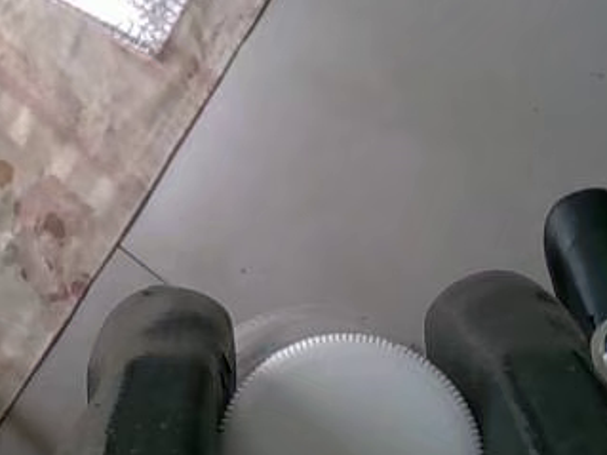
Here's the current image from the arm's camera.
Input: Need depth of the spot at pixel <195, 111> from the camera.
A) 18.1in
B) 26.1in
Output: B)
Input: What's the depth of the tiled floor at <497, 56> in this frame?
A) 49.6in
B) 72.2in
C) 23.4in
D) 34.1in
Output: C)
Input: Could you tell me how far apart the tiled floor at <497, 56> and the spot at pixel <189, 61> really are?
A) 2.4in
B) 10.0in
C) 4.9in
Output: B)
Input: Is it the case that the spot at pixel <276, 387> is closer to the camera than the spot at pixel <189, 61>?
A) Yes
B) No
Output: A)
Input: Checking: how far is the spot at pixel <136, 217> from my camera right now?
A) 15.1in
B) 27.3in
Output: B)
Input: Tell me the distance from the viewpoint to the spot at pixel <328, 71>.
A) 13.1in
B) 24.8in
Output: B)
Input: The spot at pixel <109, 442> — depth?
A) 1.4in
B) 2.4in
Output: B)
